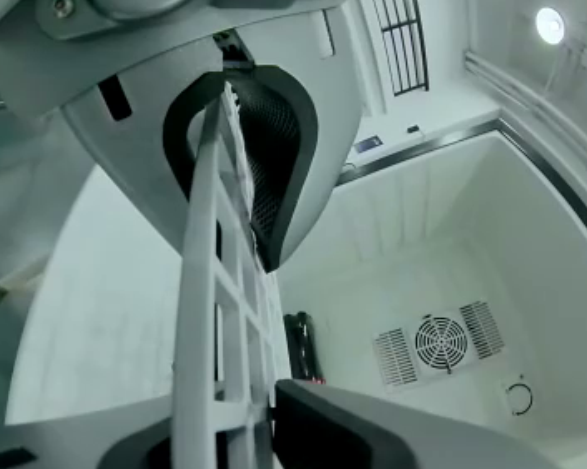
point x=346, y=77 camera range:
9 centimetres.
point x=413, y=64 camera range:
392 centimetres.
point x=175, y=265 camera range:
29 centimetres.
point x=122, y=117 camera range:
6 centimetres.
